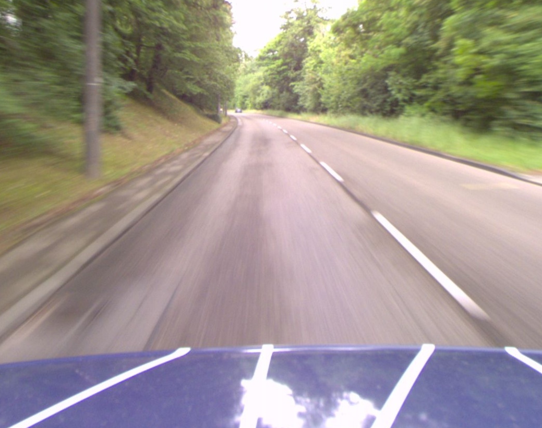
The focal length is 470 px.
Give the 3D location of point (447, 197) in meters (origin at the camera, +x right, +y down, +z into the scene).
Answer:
(3.07, -0.34, 8.40)

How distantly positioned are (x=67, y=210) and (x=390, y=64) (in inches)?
785

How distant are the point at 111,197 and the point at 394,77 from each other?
16.6 metres

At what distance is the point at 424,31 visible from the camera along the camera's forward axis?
63.0 feet

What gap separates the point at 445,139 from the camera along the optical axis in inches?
587

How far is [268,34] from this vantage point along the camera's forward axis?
221 ft

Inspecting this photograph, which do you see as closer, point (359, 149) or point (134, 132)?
point (134, 132)

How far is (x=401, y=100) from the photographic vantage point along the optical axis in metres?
21.3

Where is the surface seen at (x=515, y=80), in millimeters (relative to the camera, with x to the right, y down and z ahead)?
(7154, -3885, 13368)

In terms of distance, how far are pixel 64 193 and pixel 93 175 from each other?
3.19ft

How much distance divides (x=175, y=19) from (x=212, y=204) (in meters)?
12.4

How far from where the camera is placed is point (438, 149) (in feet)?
46.4

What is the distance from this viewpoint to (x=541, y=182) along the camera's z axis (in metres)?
9.21

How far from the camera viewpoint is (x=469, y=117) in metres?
19.4

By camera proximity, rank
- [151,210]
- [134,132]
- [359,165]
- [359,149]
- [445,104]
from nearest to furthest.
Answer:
1. [151,210]
2. [359,165]
3. [134,132]
4. [359,149]
5. [445,104]

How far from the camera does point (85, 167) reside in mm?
8969

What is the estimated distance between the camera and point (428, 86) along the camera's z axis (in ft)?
75.2

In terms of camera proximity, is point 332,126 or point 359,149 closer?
point 359,149

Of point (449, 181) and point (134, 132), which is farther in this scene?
point (134, 132)

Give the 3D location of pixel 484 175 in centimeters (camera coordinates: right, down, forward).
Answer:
(467, -88, 1046)

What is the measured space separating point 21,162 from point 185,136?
12.8 metres

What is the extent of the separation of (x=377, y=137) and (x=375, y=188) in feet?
38.5

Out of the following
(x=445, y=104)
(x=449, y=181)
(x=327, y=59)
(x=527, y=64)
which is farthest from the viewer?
(x=327, y=59)
